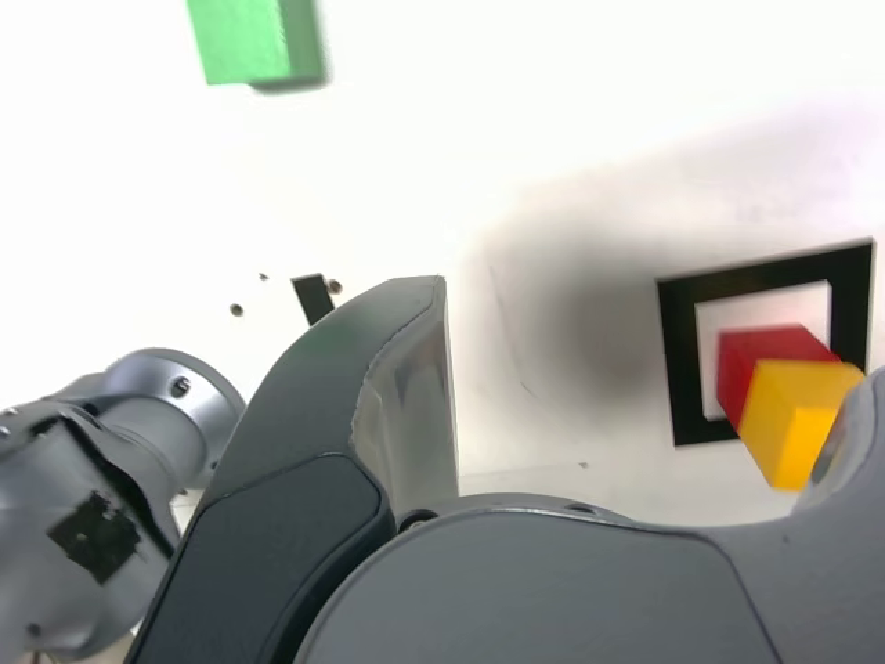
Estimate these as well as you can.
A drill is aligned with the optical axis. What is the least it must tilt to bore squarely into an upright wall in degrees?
63
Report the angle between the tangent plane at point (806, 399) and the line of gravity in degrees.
0
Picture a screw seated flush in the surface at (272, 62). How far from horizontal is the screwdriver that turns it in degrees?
87
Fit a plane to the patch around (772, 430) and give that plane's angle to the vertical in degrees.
0
